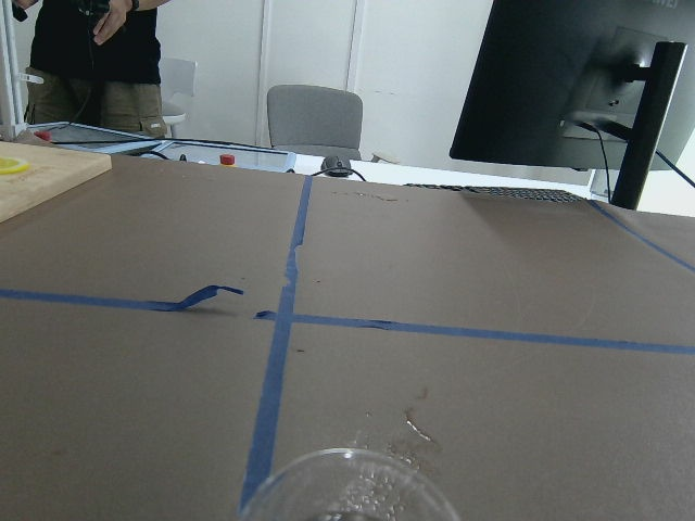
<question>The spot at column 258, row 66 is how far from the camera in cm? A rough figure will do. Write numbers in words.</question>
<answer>two hundred thirty-nine centimetres</answer>
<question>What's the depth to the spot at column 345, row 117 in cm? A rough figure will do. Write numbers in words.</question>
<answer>two hundred eighteen centimetres</answer>
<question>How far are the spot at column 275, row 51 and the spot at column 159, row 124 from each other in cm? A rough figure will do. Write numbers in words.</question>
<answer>ninety-one centimetres</answer>
